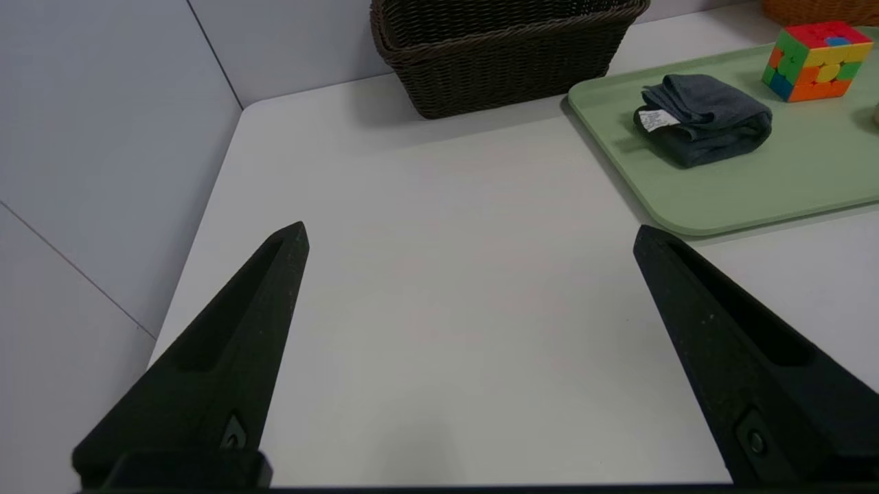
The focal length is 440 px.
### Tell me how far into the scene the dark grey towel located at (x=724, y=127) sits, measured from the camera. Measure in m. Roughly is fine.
It's about 0.39 metres away.

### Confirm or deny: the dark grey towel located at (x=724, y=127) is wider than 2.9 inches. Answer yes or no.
yes

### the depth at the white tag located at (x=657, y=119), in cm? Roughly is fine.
About 41 centimetres from the camera.

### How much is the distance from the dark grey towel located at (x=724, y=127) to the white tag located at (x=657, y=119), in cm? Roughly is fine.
They're about 6 centimetres apart.

